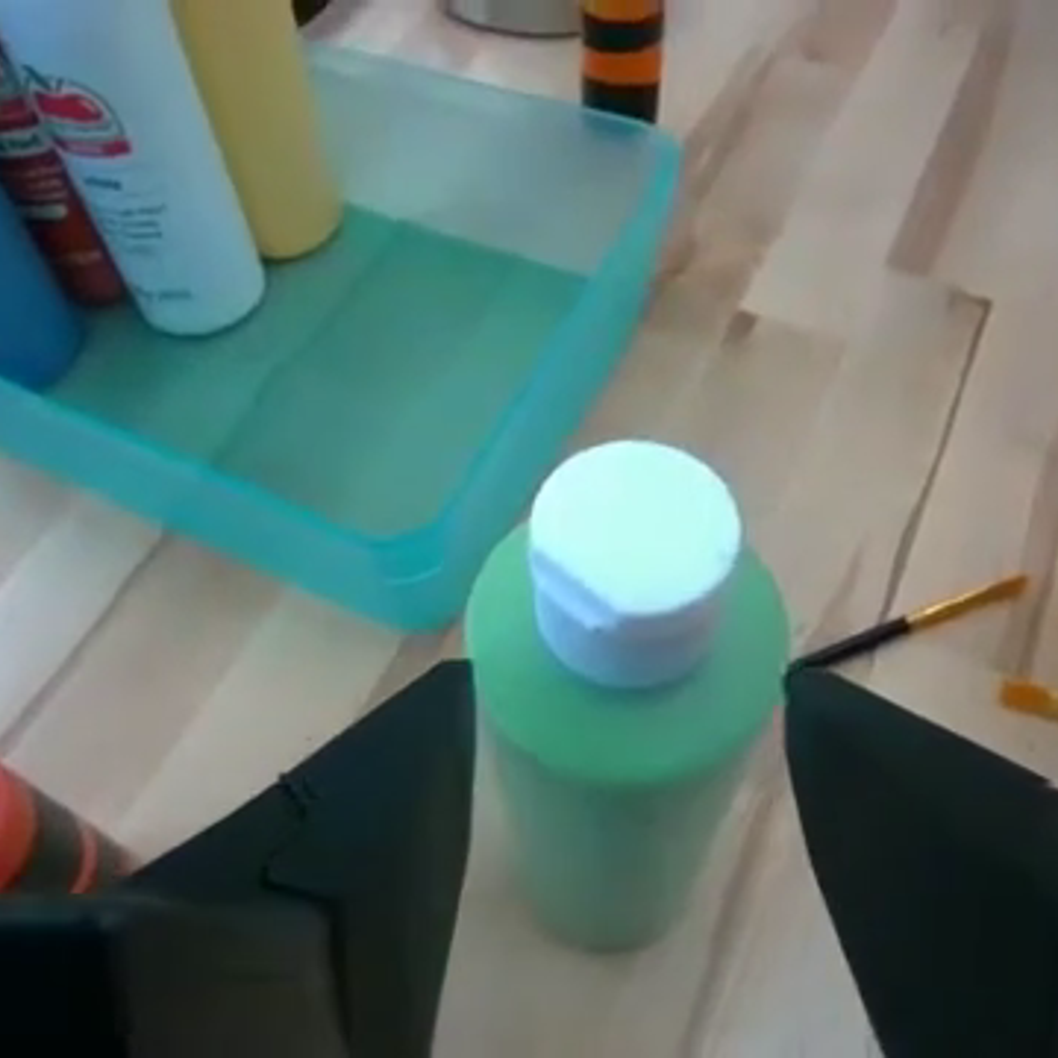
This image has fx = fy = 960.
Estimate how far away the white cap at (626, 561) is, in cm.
12.7
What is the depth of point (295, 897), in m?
0.058
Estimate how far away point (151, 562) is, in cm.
31.0
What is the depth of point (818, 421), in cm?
33.2
